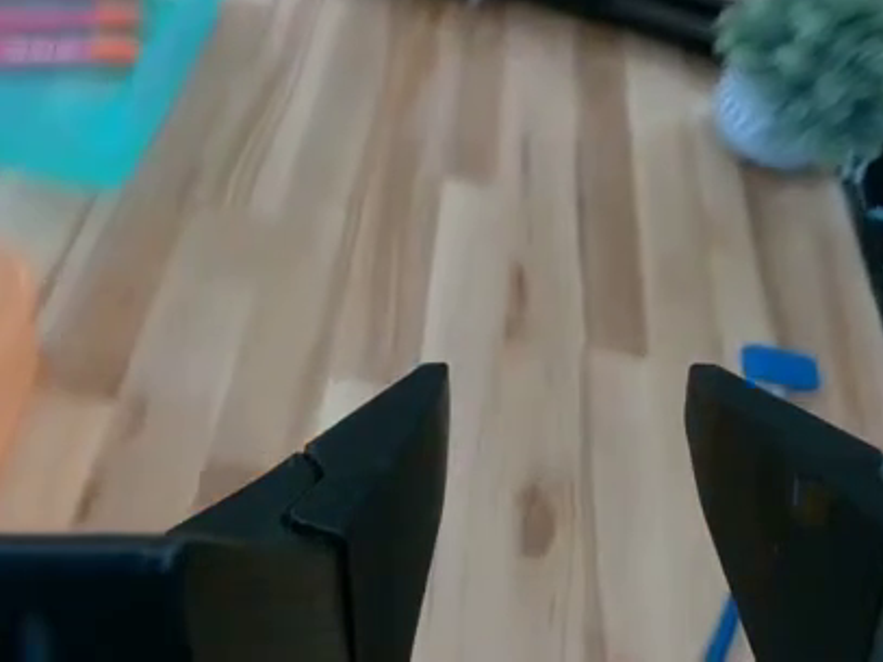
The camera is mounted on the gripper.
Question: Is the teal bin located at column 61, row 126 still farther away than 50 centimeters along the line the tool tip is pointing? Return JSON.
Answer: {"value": false}

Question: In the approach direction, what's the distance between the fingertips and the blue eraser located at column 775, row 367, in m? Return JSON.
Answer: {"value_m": 0.291}

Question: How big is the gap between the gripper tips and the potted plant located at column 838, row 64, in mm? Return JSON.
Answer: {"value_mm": 421}

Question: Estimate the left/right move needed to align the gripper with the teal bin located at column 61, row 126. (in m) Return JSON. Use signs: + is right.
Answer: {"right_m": -0.256}

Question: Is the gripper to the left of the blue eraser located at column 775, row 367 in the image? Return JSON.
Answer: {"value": true}

